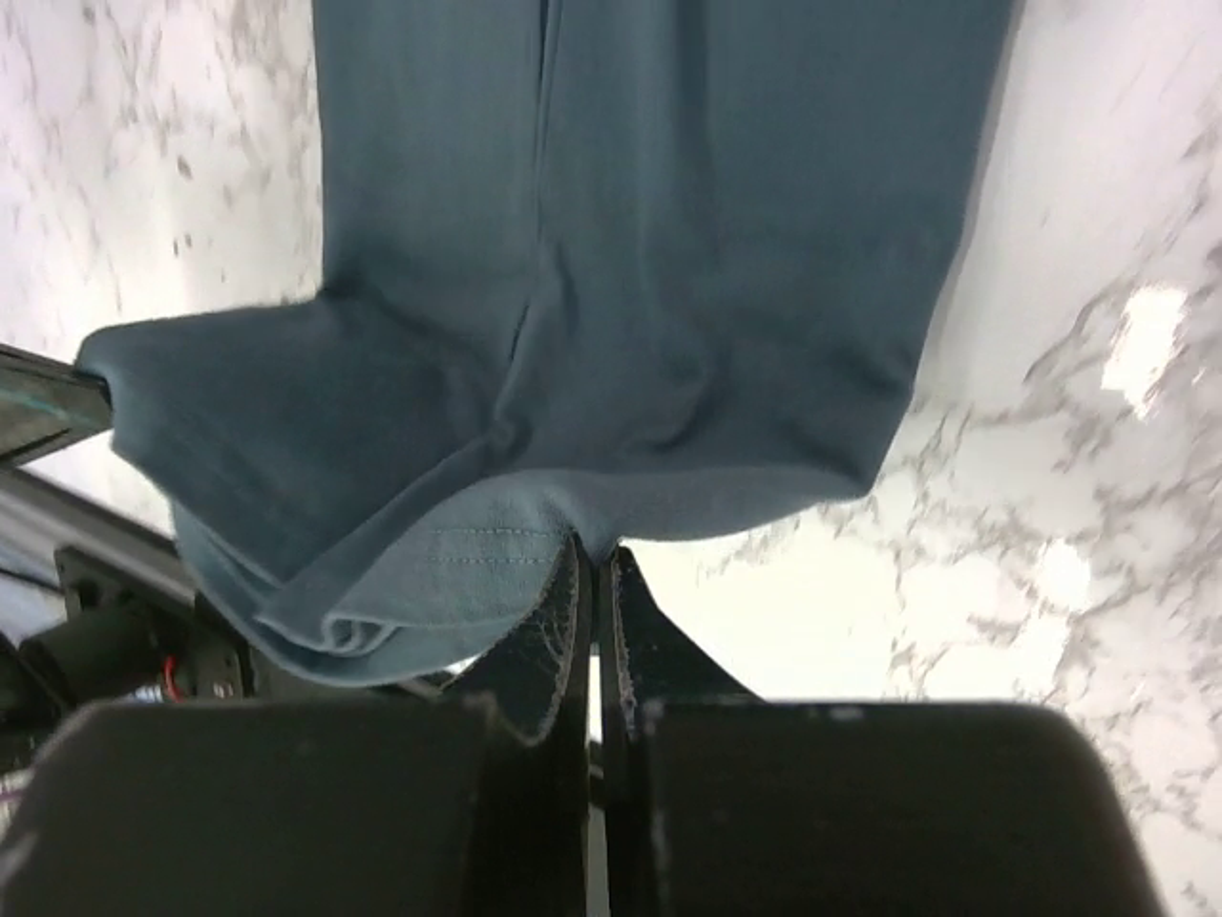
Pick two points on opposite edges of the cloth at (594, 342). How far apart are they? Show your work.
Actual size ~ 23.6 cm
Endpoints: (86, 342), (921, 342)
Size in the image = 921 - 86 = 835 px
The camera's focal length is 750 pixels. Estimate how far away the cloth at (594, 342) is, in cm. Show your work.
Depth = focal length * actual size / size in the image = 750 * 23.6 / 835 = 21.2 cm
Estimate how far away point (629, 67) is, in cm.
22.1
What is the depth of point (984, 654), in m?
0.231
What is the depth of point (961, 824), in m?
0.031
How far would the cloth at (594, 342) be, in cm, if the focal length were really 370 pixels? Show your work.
Depth = focal length * actual size / size in the image = 370 * 23.6 / 835 = 10.5 cm
